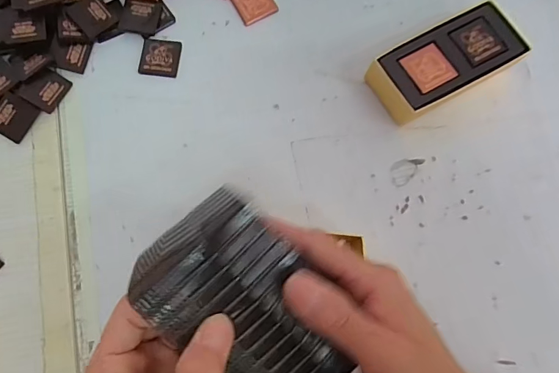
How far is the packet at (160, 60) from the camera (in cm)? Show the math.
Endpoints: (140, 55), (179, 60)
Physical size ≈ 3.5 cm
Size in the image = √((179 - 140)² + (60 - 55)²) = 39 px
Focal length ≈ 430 px
Depth = focal length · physical size / size in the image = 430 · 3.5 / 39 = 38.6 cm
